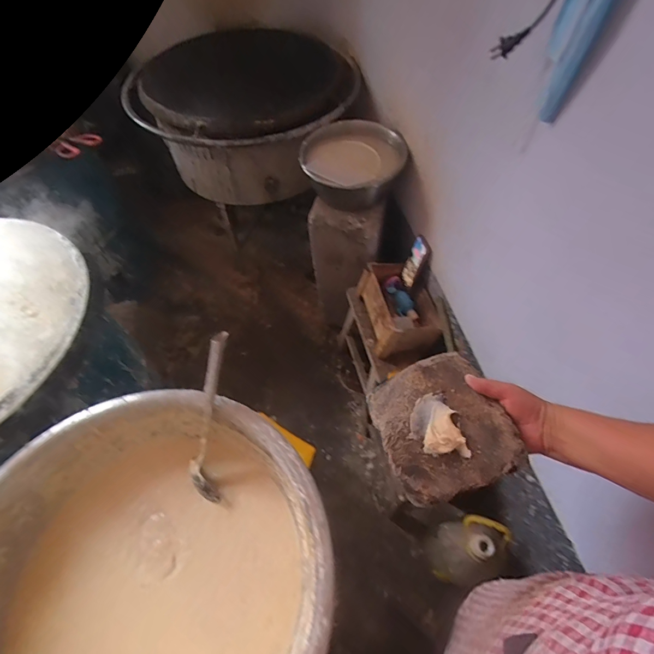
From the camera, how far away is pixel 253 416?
643mm

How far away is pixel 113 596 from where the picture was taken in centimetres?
59.2

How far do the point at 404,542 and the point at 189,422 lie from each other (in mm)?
816

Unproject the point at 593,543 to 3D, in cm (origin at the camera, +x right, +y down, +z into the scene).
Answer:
(44.4, 36.1, 61.9)

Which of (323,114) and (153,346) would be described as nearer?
(323,114)

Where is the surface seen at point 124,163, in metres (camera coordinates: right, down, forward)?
(-0.900, -0.726, 1.648)

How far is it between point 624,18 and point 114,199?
149.6 centimetres

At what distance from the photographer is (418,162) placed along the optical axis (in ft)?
3.282

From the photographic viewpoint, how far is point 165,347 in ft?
4.820

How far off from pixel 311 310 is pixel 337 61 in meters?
0.930

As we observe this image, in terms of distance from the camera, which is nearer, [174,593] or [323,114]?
[174,593]

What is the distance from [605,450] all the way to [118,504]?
0.746 metres

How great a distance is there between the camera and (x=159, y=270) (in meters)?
1.565

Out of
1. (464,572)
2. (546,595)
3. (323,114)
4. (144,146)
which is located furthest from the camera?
(144,146)

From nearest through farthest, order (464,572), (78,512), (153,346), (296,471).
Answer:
(296,471) < (78,512) < (464,572) < (153,346)

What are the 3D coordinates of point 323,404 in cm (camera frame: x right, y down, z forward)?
(-1.1, 29.0, 139.3)

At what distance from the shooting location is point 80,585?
0.600 metres

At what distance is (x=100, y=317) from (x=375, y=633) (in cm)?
106.6

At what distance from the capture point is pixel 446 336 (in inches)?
39.33

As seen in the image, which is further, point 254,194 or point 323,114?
point 254,194

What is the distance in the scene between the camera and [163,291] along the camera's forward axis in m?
1.563

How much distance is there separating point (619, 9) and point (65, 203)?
4.733ft

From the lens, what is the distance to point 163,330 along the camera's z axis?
58.23 inches
